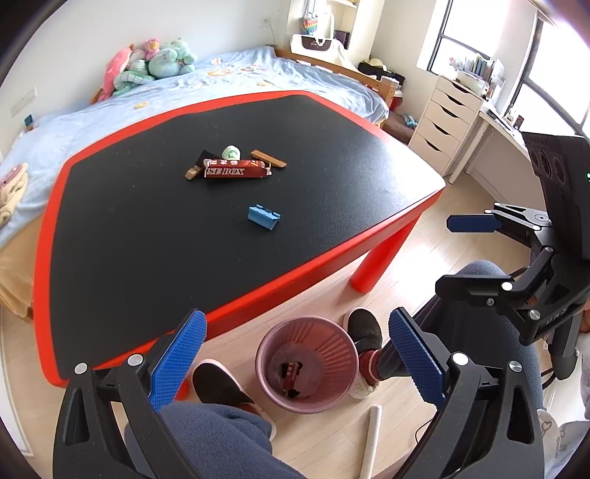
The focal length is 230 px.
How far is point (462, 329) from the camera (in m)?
0.230
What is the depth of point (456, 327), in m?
0.243
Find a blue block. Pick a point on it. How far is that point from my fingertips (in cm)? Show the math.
Where the fingertips would meet: at (297, 309), depth ≈ 13.1 cm
Blue block: at (263, 217), depth ≈ 24.6 cm
Forward = object depth - fingertip depth = 24.6 - 13.1 = 11.5 cm
Right of the fingertips ≈ -3.8 cm
Down from the fingertips ≈ -7.1 cm
Distance = sqrt(forward^2 + right^2 + down^2) = sqrt(11.5^2 + (-3.8)^2 + (-7.1)^2) = 14.0 cm
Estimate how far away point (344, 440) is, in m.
0.467
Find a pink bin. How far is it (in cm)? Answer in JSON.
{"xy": [322, 335], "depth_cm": 51.0}
